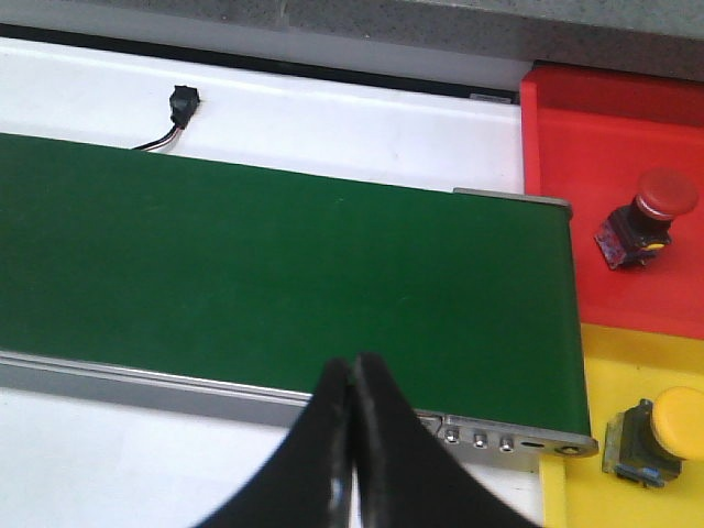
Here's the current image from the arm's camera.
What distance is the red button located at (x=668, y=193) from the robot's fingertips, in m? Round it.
0.31 meters
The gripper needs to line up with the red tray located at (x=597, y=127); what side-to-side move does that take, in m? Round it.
right: 0.22 meters
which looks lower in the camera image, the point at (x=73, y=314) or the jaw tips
the jaw tips
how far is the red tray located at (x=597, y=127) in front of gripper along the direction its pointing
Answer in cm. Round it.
39 centimeters
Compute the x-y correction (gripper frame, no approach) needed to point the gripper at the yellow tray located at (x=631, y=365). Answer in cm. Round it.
right: 18 centimeters, down: 12 centimeters
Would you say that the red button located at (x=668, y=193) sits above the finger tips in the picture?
yes
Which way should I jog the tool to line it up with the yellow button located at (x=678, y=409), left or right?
right
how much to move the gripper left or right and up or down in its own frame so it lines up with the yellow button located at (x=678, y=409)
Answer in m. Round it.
right: 0.17 meters, down: 0.10 meters
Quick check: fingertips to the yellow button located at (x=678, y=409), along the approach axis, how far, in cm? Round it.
13 centimeters
